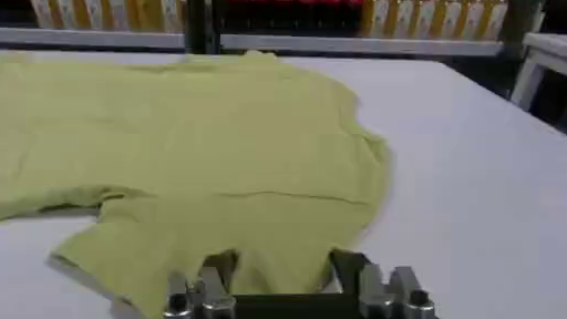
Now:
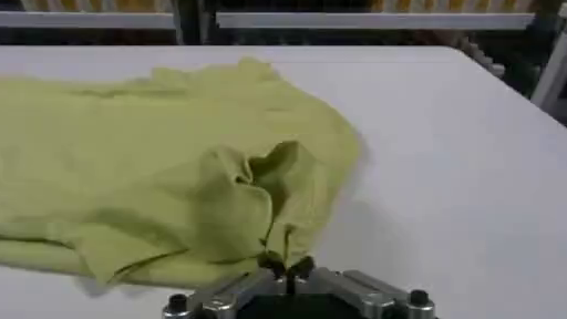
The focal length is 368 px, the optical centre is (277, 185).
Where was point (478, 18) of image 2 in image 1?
[454, 45]
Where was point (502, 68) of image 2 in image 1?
hidden
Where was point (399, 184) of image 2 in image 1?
[405, 151]
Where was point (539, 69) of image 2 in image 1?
[508, 90]
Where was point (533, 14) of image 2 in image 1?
[501, 43]
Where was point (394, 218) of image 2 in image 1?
[405, 171]
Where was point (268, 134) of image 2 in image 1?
[293, 117]
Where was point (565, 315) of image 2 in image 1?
[538, 227]
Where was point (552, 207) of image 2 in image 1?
[525, 166]
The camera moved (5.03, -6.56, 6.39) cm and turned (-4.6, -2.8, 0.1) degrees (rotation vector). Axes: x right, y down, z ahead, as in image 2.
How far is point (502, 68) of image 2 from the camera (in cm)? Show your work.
Same point in image 1: hidden, so can't triangulate
Estimated depth ≈ 112.6 cm
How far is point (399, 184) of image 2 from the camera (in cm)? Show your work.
Same point in image 1: (405, 151)
Lens distortion: small
With the camera's turn undone = (405, 151) rotated by (4.6, 2.8, -0.1) degrees = (427, 120)
Disparity in y = 120 - 184 = -64 px
Pixels from centre = 120 - 185 = -65 px
Depth = (focal length × move down - pixels from centre × move ahead) / disparity = (368 × (-6.56) - (-65) × 6.39) / (-64) = (-2414.08 - (-415.35)) / (-64) = -1998.73 / (-64) = 31.2 cm
